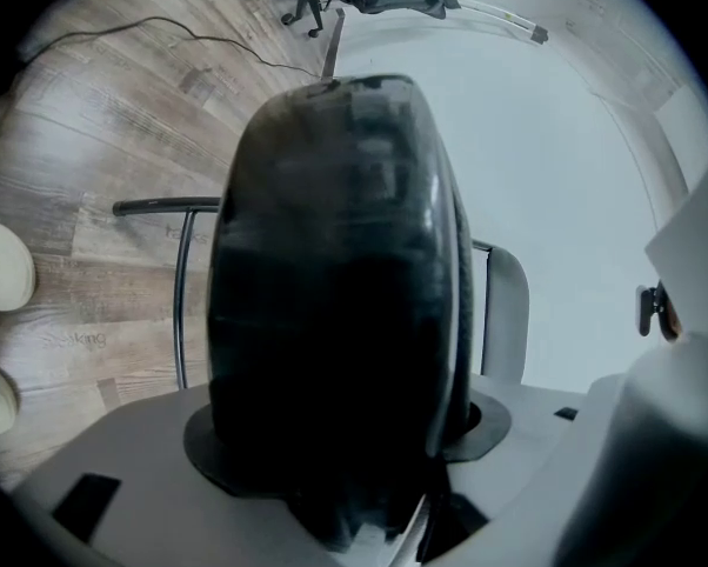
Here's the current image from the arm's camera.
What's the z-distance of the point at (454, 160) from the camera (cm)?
53.0 cm
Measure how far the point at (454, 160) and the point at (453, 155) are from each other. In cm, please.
2.2 cm
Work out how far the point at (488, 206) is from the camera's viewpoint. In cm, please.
50.6 cm
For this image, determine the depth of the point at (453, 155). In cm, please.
53.0 cm
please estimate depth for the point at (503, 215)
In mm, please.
492 mm
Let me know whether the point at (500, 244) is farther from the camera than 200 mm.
yes
